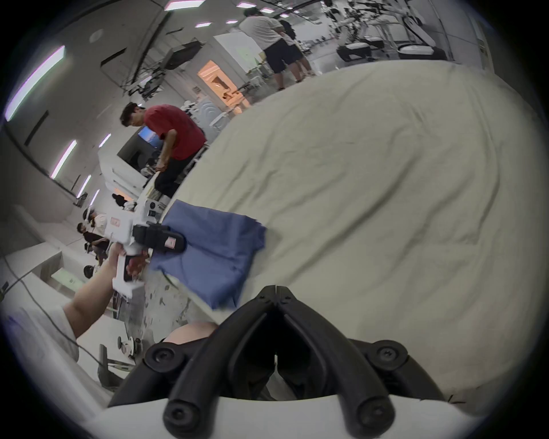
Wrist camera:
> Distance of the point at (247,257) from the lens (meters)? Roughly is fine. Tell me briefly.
0.26 m or so.
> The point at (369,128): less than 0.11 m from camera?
no
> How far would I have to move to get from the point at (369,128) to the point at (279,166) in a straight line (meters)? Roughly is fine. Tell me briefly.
Estimated: 0.22 m.
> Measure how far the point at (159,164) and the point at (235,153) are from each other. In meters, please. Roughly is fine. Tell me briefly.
Close to 0.93 m.
